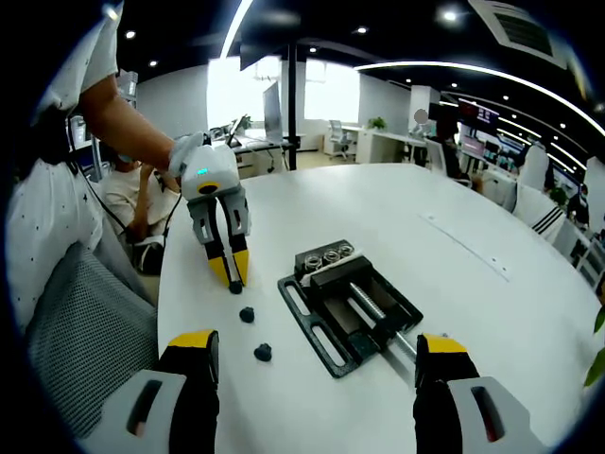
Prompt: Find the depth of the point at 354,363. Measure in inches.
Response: 6.9 in

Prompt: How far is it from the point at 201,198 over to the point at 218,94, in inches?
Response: 169.2 in

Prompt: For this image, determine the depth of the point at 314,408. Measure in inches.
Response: 5.5 in

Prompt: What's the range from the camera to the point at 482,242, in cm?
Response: 36.8 cm

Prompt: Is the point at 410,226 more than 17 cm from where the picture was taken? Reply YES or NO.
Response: YES

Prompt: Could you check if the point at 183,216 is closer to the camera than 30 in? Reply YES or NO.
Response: YES

